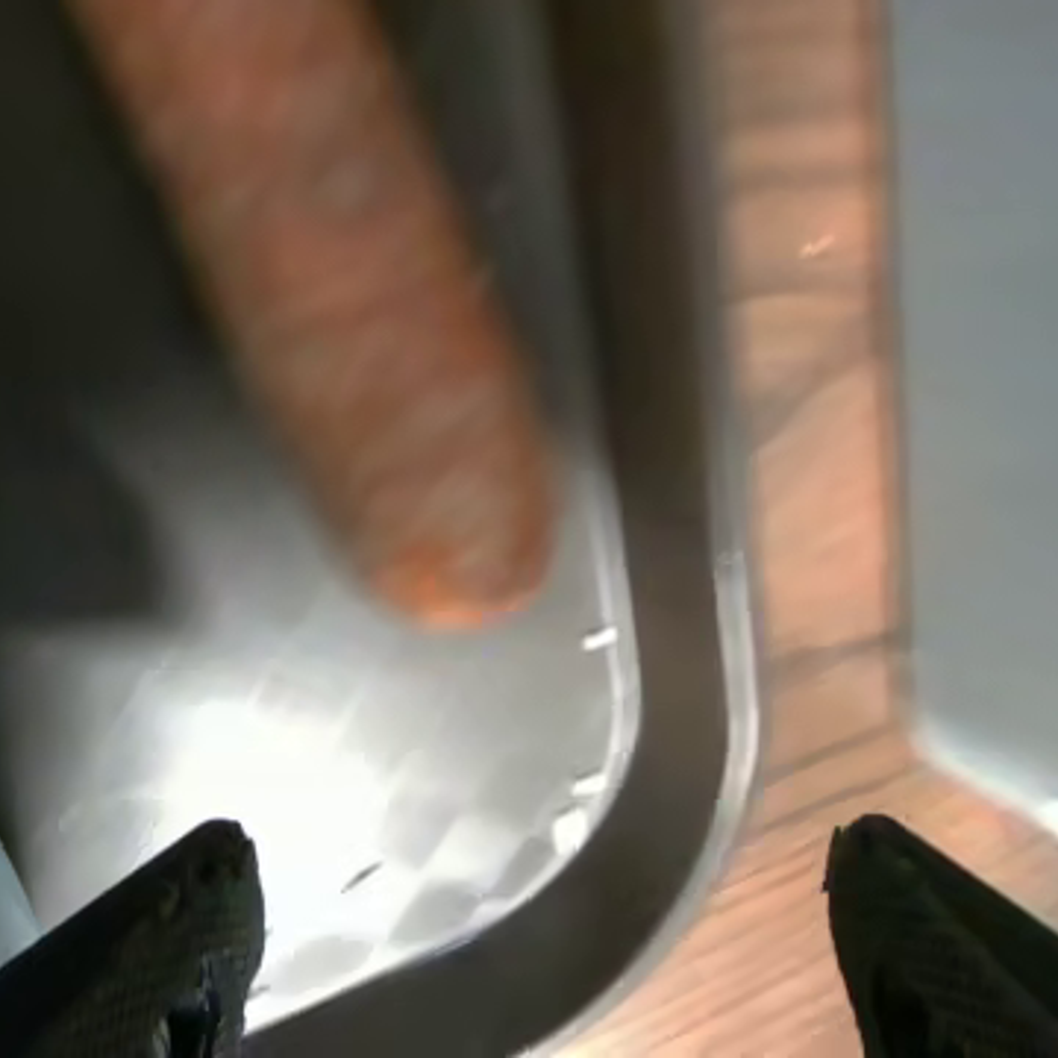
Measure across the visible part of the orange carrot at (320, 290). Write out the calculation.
True size ≈ 2.6 cm
Endpoints: (223, 335), (463, 225)
Size in pixels = sqrt((463 - 223)^2 + (335 - 225)^2) = 264 px
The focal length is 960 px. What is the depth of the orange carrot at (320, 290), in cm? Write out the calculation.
Distance = focal length * true size / size in pixels = 960 * 2.6 / 264 = 9.5 cm
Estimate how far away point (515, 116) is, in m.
0.115
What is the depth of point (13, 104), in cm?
9.5
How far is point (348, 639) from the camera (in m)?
0.126
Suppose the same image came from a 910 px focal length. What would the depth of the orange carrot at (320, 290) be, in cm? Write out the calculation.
Distance = focal length * true size / size in pixels = 910 * 2.6 / 264 = 9.0 cm
